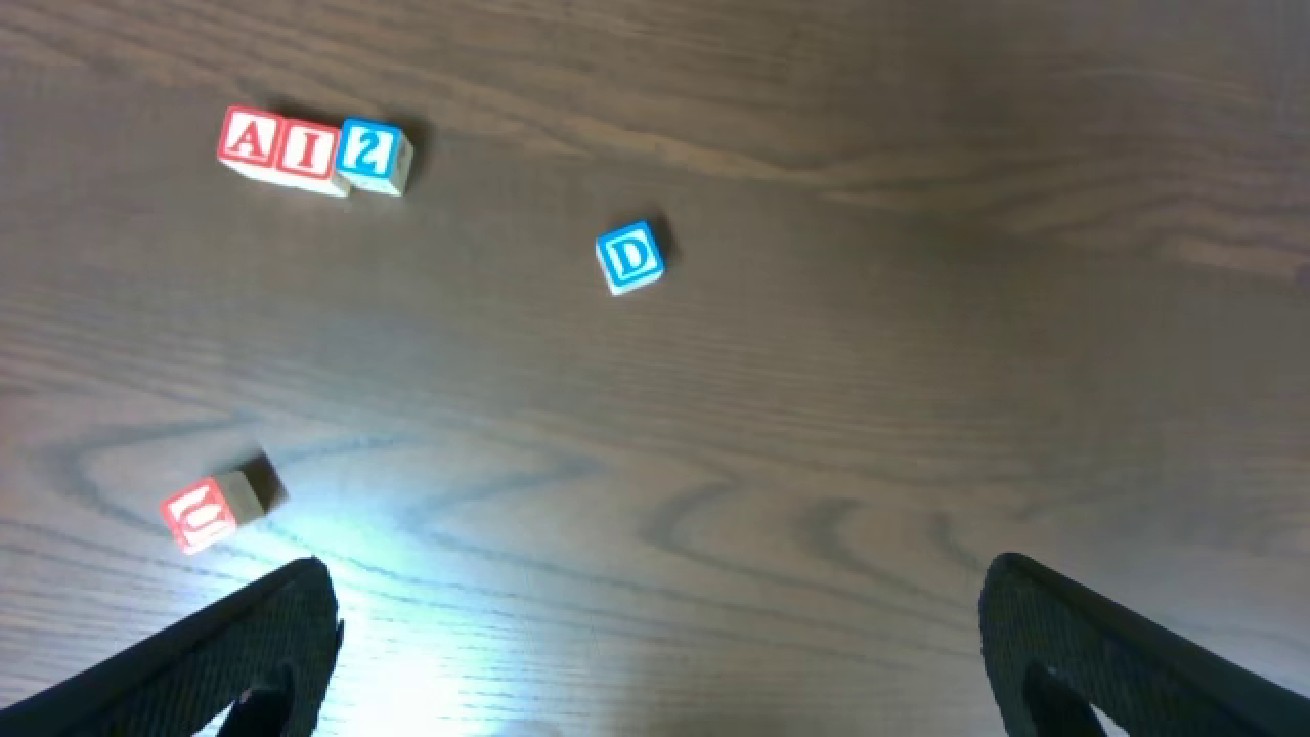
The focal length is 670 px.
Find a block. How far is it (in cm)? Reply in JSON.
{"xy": [375, 156], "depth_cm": 35.2}
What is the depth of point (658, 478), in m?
0.390
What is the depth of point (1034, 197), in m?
0.419
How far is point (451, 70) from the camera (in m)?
0.389
